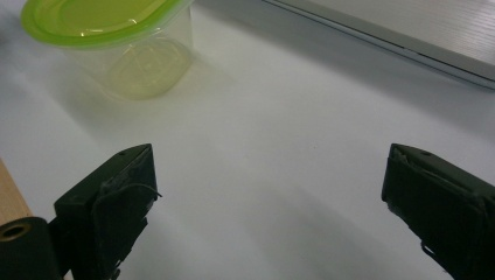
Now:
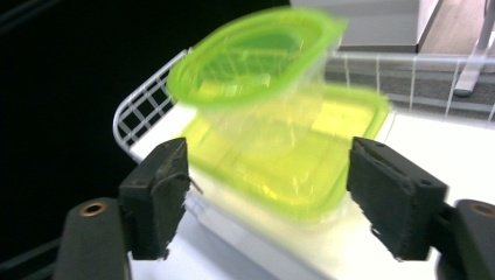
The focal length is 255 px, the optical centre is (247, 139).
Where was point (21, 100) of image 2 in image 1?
out of view
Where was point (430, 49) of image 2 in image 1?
out of view
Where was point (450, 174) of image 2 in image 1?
out of view
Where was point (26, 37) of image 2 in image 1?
out of view
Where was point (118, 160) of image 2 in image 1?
out of view
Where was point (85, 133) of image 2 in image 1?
out of view
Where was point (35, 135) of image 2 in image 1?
out of view
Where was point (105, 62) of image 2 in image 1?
out of view
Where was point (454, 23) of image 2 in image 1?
out of view
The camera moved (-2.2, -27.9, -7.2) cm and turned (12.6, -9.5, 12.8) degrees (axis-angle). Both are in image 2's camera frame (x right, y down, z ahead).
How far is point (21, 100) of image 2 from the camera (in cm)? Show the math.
In image 1: out of view, so can't triangulate
Estimated depth ≈ 88.0 cm
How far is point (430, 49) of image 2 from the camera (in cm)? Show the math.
In image 1: out of view, so can't triangulate
Estimated depth ≈ 146.0 cm
